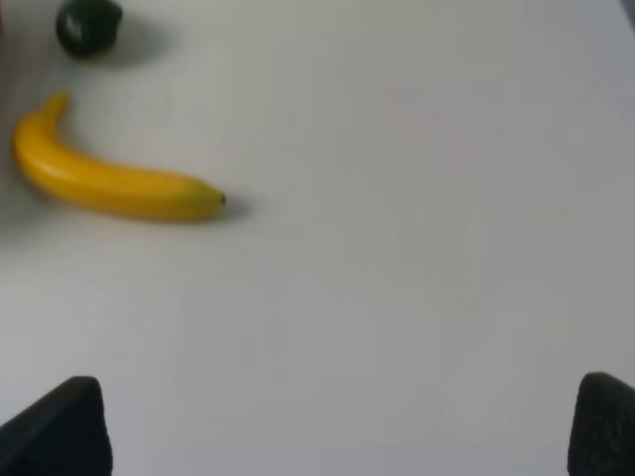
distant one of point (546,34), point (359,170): point (546,34)
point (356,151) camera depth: 0.48m
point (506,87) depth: 0.51m
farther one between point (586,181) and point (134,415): point (586,181)
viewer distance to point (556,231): 0.44m
